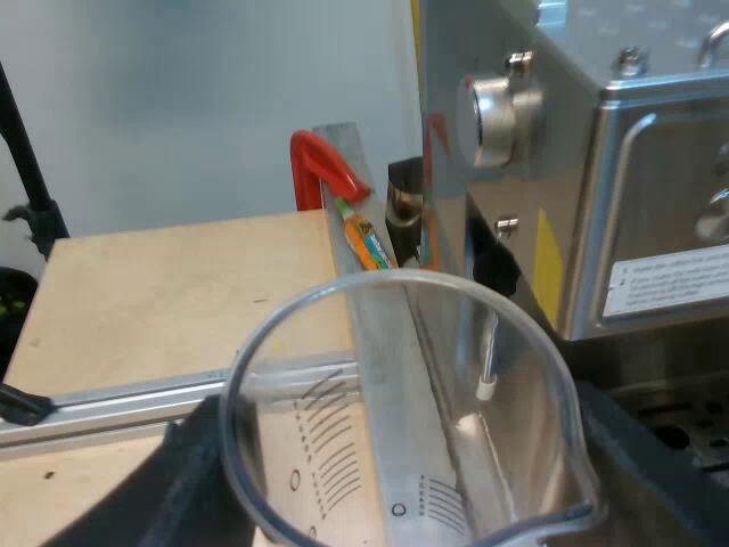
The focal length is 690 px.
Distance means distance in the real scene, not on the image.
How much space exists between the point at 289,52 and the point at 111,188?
1.292 ft

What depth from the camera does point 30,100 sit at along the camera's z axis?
3.607ft

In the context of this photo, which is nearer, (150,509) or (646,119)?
(150,509)

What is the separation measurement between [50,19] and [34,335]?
0.644 meters

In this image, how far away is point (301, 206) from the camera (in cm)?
73.9

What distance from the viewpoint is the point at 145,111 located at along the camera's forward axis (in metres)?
1.132

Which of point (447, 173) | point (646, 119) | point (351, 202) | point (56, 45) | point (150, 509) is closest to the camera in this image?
point (150, 509)

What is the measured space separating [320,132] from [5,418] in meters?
0.412

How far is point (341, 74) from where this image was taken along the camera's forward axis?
113.7cm

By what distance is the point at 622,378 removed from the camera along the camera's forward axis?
44.5cm

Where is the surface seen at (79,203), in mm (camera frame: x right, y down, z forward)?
(-516, -154, 1220)

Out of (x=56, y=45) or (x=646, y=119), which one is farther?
(x=56, y=45)

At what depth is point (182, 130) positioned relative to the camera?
115.9 cm

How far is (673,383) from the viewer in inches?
17.79

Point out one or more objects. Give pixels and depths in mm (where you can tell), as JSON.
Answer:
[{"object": "clear measuring glass", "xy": [399, 399]}, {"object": "round knob", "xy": [496, 113], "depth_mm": 270}, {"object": "steel espresso machine", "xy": [637, 194], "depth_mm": 216}, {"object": "red clamp", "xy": [325, 165], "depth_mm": 663}]

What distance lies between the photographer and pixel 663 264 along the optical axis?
23.7 cm

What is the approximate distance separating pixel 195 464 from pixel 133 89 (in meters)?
1.131

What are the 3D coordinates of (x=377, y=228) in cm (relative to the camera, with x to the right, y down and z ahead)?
(0.3, -5.4, 59.8)
